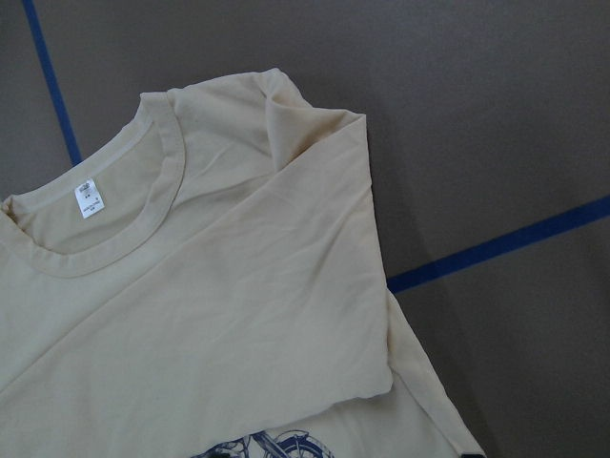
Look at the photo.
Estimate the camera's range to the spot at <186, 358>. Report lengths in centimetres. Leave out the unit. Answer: 30.2
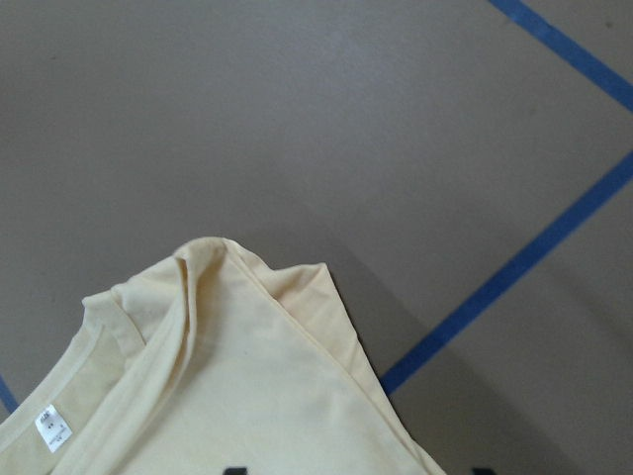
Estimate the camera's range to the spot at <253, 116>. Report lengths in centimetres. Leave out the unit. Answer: 28.1
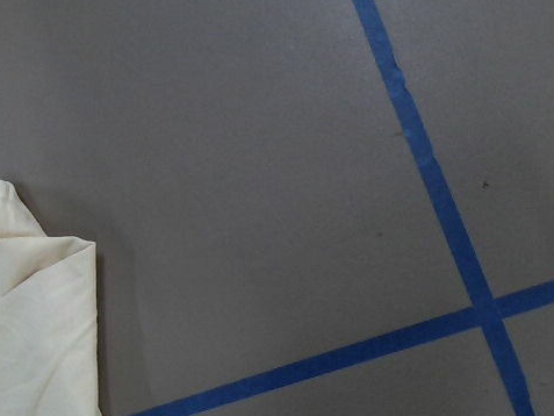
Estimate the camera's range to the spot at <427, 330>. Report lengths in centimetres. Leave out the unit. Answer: 26.4
